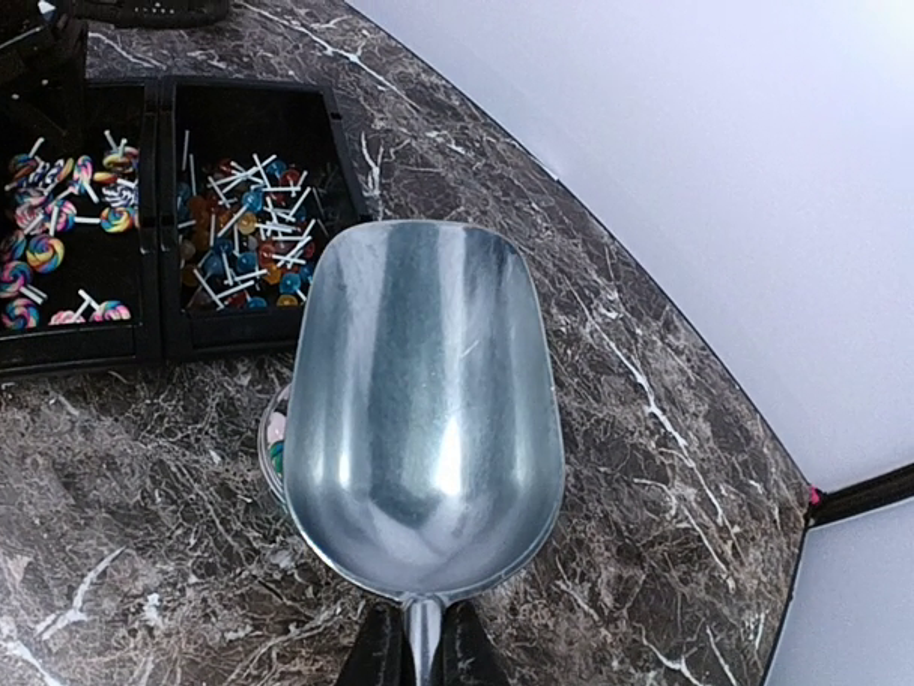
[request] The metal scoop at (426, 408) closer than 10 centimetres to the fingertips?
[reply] Yes
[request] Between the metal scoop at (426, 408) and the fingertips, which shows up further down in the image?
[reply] The fingertips
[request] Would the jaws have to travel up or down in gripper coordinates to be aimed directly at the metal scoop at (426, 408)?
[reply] Up
